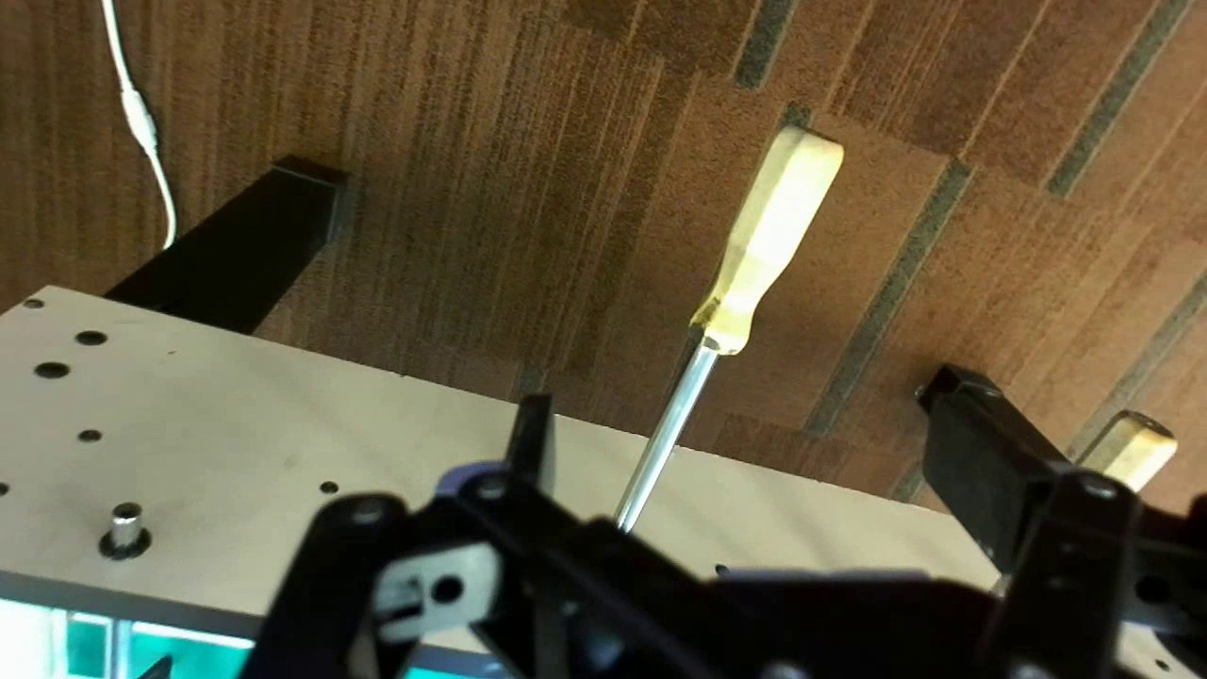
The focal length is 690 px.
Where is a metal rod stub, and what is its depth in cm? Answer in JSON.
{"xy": [125, 529], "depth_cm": 41.7}
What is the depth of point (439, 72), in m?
1.068
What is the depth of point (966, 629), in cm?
8.7
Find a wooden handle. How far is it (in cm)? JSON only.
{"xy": [772, 231], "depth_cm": 34.7}
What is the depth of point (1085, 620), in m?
0.080
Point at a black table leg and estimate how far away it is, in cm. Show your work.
Location: (236, 244)
Opposite edges: (211, 215), (277, 302)
Size in the image = √((277 − 211)² + (302 − 215)²) = 109 px
Physical size ≈ 13.9 cm
Depth = focal length × physical size / size in the image = 690 × 13.9 / 109 = 88.0 cm
